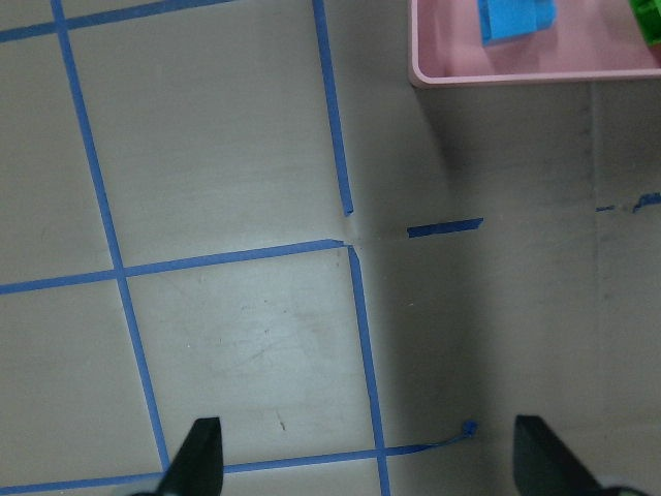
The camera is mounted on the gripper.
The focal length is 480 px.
Prompt: Sideways, where's the blue block at [506, 20] compared to the fingertips? Round it.
Response: 13 centimetres to the right

Prompt: wrist camera vertical offset from the gripper axis to the blue block at [506, 20]
Round it.
Response: 22 centimetres up

Prompt: how far in front of the tool tip is the blue block at [506, 20], along the approach
Round it.
Response: 26 centimetres

